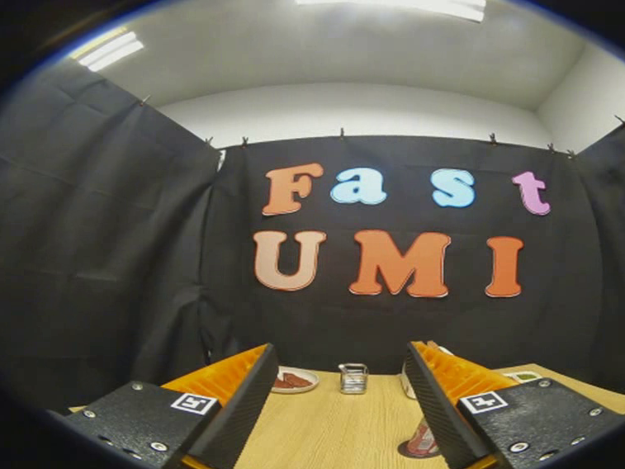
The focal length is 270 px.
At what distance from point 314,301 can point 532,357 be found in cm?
103.0

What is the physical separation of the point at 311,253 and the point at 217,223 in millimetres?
493

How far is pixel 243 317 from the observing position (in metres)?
1.131

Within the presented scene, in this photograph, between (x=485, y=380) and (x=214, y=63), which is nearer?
(x=485, y=380)

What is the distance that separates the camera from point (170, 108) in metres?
2.027

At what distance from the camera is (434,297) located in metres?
0.948

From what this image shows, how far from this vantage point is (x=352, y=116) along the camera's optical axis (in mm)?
1650

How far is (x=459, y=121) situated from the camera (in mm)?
1539

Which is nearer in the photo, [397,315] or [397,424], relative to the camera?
[397,424]

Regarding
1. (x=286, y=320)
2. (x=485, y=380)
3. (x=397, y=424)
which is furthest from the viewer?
(x=286, y=320)

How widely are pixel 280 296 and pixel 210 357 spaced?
0.492 meters

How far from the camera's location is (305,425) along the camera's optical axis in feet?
1.707

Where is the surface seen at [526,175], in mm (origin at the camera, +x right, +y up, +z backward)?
(1016, 356, -977)

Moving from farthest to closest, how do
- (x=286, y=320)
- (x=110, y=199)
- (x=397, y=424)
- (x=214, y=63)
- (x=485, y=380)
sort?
(x=214, y=63)
(x=286, y=320)
(x=110, y=199)
(x=397, y=424)
(x=485, y=380)

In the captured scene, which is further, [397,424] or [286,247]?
[286,247]

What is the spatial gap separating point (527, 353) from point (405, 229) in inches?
33.51

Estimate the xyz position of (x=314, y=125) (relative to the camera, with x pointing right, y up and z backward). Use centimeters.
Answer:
(-0.1, 82.0, -165.0)

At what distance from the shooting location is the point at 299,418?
56.1 cm

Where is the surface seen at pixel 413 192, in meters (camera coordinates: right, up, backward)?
(0.420, 0.207, -1.072)

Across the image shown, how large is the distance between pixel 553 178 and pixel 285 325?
153.3 centimetres

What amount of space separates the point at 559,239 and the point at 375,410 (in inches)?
44.77

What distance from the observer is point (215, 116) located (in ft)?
6.061

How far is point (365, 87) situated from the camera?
68.41 inches
